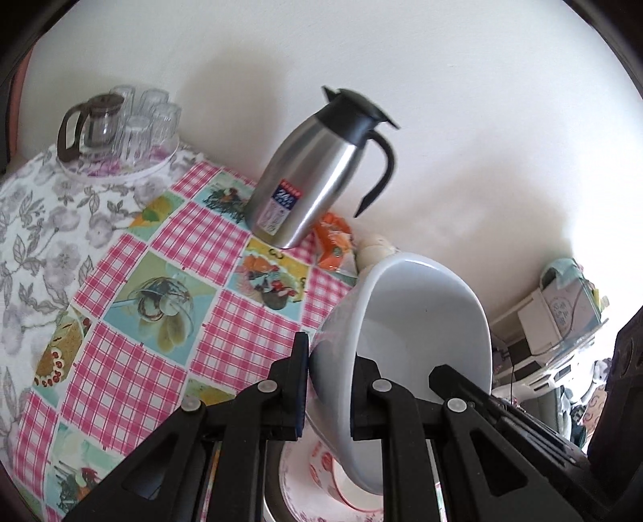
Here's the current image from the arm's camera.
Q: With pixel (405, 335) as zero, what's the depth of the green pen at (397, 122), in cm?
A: There isn't a green pen in this view.
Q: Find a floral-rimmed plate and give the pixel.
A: (297, 485)
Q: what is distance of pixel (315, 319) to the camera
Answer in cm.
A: Pixel (315, 319) sits about 38 centimeters away.
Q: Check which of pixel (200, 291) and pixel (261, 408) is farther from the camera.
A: Pixel (200, 291) is the farther one.
